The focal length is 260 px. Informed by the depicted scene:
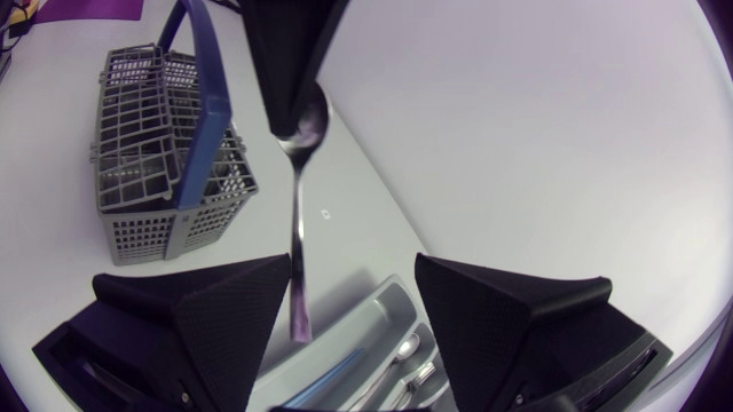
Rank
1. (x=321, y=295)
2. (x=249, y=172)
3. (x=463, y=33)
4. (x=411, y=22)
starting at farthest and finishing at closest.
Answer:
1. (x=411, y=22)
2. (x=463, y=33)
3. (x=321, y=295)
4. (x=249, y=172)

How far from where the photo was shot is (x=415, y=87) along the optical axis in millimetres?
613

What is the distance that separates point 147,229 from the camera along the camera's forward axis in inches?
6.37

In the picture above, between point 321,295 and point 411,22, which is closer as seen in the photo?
point 321,295

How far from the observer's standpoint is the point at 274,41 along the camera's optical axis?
8.7 cm

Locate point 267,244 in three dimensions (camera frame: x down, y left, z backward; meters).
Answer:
(0.071, 0.123, -0.342)

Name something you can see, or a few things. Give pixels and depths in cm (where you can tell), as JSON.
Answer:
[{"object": "basket", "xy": [160, 149], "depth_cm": 16.0}, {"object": "spoon", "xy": [300, 206]}]

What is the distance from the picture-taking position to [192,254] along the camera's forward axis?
256 millimetres

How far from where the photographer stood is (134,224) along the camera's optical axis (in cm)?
14.3

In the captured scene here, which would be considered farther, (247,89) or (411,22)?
(411,22)

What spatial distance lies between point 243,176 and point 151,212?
0.093 meters

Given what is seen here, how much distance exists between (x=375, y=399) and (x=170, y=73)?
49.6 centimetres

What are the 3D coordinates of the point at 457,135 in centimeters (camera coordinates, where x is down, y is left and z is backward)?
(-13.6, -24.1, -57.5)

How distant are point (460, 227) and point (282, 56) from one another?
604 mm

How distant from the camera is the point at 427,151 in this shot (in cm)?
62.5

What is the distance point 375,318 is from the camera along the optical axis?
15.32 inches

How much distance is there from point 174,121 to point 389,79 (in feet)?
1.882

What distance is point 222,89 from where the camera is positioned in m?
0.129
